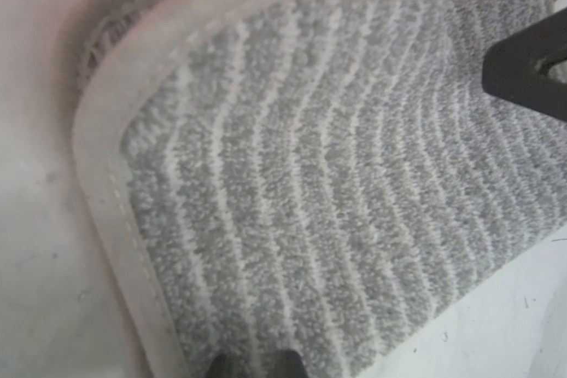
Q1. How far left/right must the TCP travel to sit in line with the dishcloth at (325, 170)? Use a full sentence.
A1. Seen from the wrist camera, the dishcloth at (325, 170) is offset from the fingertips by 24 mm to the right.

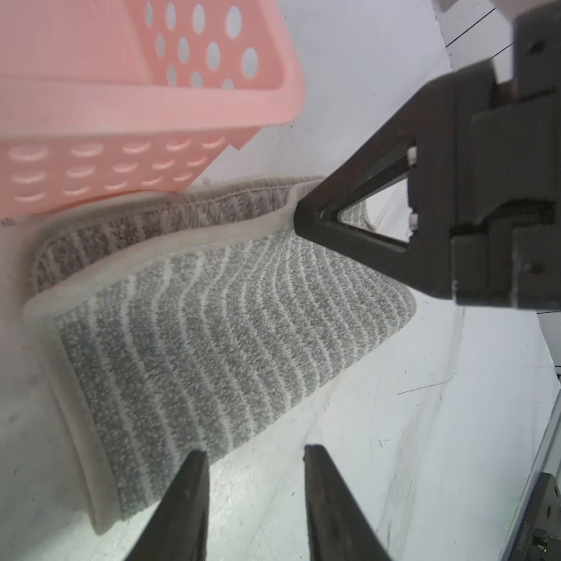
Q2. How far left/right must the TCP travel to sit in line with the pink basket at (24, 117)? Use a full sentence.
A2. Seen from the wrist camera, the pink basket at (24, 117) is offset from the fingertips by 43 mm to the left.

